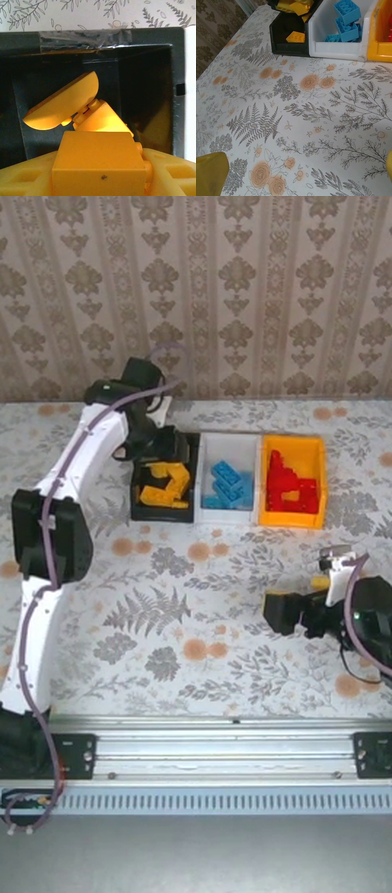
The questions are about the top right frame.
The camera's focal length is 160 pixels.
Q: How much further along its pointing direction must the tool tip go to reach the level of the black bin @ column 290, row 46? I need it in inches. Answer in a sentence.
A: Ignoring sideways offset, the black bin @ column 290, row 46 is ahead of the fingertips along the approach axis by 12.2 in.
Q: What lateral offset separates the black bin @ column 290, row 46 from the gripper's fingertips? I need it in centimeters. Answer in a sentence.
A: Measured sideways from the fingers, the position of the black bin @ column 290, row 46 is 3.3 cm to the left.
